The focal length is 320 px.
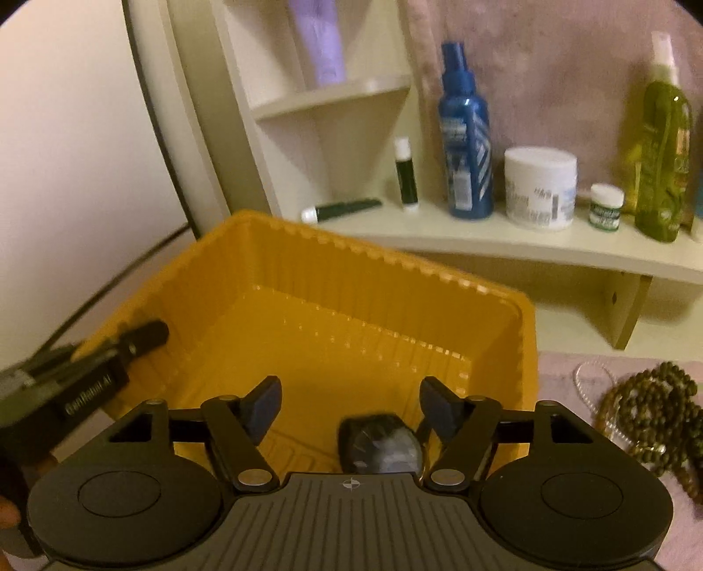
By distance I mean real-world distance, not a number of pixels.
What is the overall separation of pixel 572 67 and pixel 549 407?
0.890 feet

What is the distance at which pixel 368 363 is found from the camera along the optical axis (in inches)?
10.39

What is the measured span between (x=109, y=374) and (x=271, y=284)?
0.622 feet

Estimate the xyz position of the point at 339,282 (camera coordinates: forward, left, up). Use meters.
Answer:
(0.281, 0.009, 0.017)

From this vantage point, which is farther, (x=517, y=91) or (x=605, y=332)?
(x=605, y=332)

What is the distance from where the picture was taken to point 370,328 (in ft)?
0.945

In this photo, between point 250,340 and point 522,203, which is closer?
point 522,203

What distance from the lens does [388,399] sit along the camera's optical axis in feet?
0.789

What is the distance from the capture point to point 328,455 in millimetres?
213

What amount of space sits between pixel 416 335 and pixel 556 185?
170 millimetres

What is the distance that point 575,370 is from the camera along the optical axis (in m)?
0.225

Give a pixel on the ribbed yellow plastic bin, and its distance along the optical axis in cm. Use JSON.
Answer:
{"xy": [505, 334], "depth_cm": 23.4}

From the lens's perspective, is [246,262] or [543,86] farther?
[246,262]

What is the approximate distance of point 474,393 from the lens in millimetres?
233

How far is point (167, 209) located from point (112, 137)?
5.43 inches

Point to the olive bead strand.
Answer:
(655, 413)

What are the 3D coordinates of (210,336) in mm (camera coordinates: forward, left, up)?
(272, 123, -30)

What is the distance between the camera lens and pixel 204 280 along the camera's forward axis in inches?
10.13

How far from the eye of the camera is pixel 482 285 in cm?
23.9
